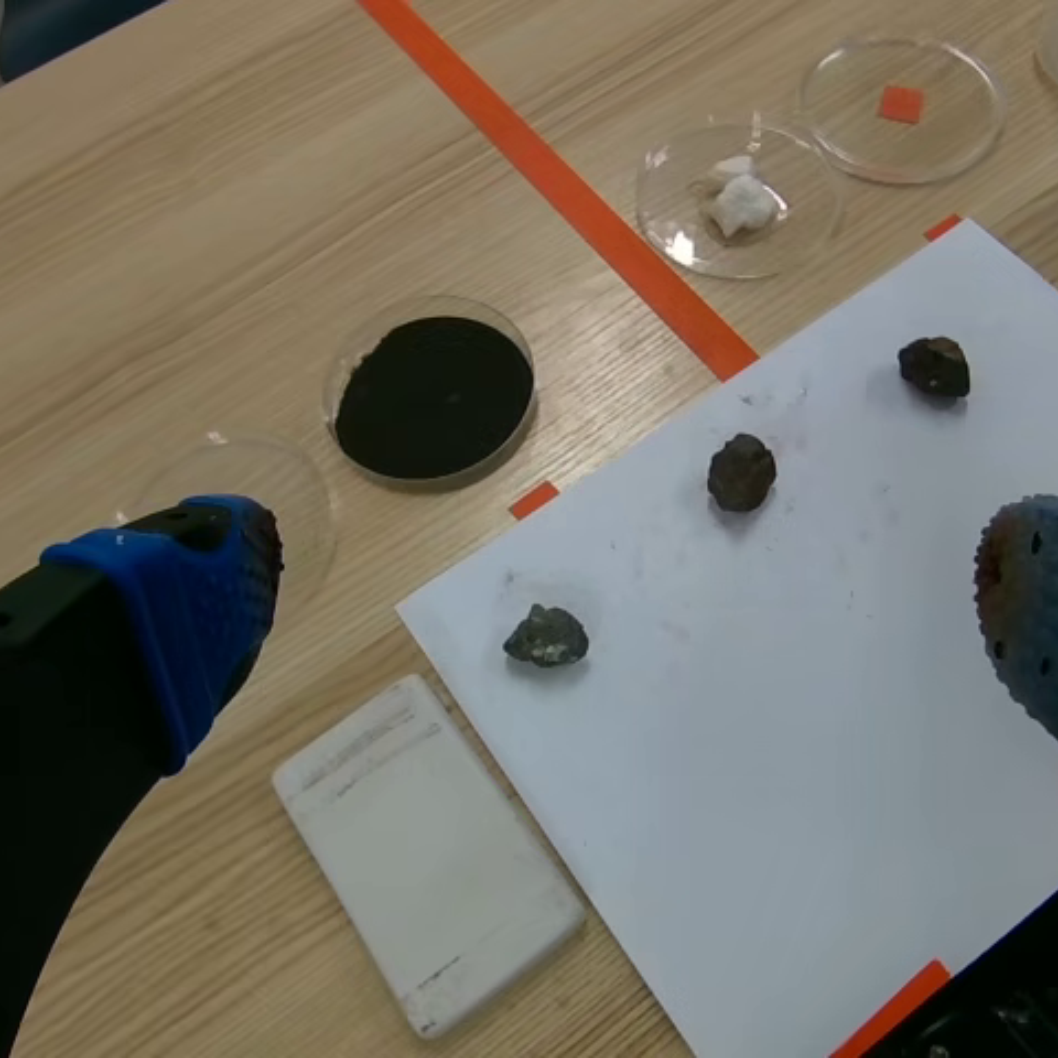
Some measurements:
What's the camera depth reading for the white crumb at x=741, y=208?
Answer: 374mm.
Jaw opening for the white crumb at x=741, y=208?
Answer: Something like 26mm.
